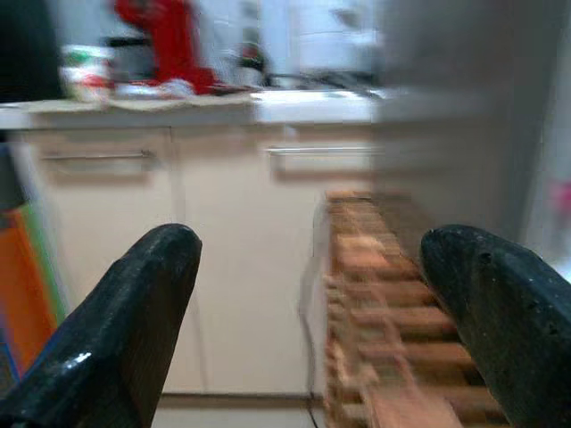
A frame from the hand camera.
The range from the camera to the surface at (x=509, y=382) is 2.8 inches.
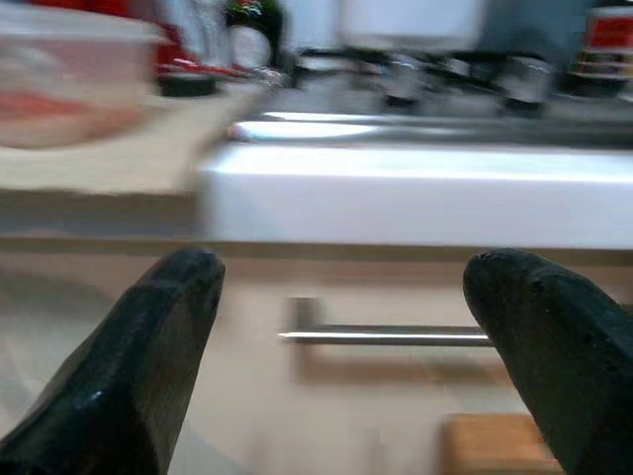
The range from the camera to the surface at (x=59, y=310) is 8.5 inches.
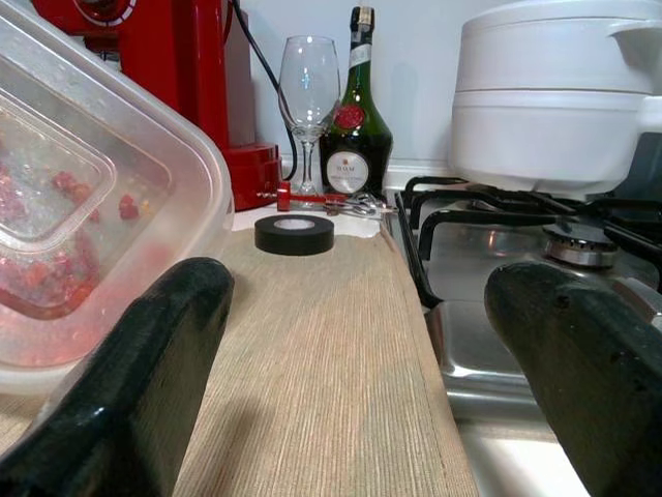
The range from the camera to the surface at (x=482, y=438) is 5.5 inches.
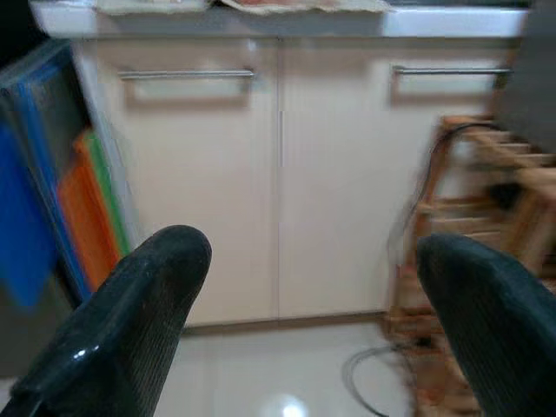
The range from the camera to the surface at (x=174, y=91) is 21.8 inches.
